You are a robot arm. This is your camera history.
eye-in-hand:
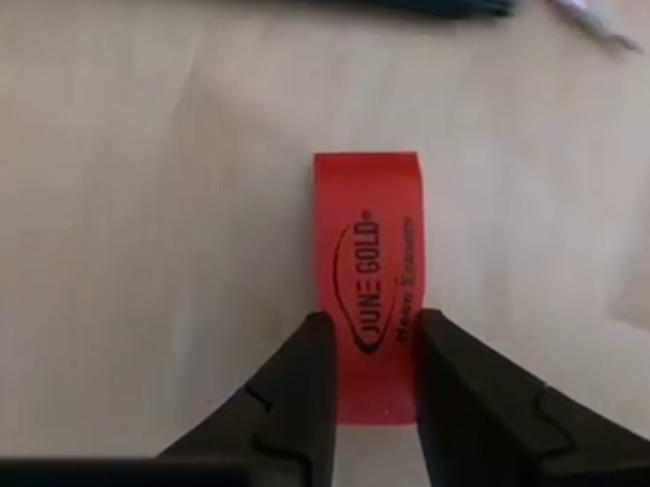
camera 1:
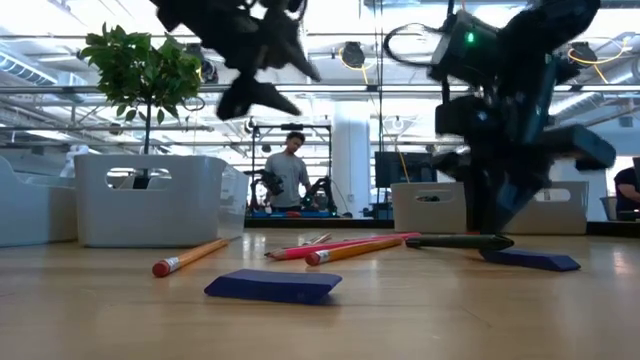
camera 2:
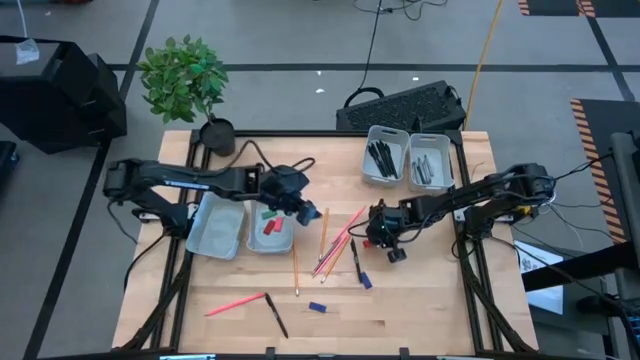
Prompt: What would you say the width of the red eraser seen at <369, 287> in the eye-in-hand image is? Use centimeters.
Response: I'd put it at 1.8 centimetres.

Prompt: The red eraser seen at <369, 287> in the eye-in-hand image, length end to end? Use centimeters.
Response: That's around 4.8 centimetres.

